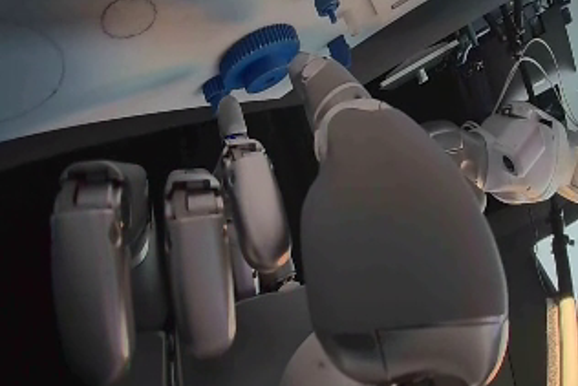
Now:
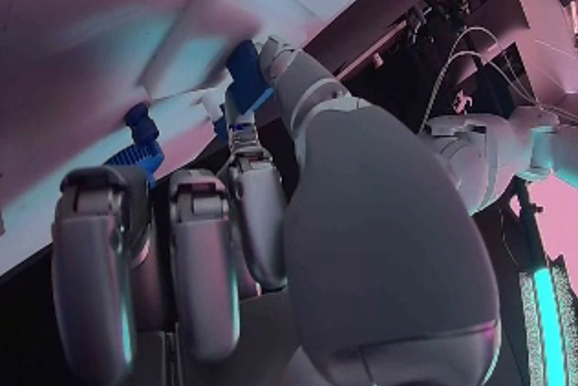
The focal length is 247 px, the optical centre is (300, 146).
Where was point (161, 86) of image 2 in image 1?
out of view
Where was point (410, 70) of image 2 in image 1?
[453, 93]
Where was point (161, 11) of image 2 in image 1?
out of view
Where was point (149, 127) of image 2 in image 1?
out of view
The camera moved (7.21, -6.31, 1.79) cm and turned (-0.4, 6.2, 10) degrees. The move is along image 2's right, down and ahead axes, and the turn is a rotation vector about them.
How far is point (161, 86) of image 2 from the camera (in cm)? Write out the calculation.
In image 1: out of view, so can't triangulate
Estimated depth ≈ 10.1 cm
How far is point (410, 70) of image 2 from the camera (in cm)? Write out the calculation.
In image 1: (453, 93)
Lens distortion: too large to triangulate
Estimated depth ≈ 215.5 cm
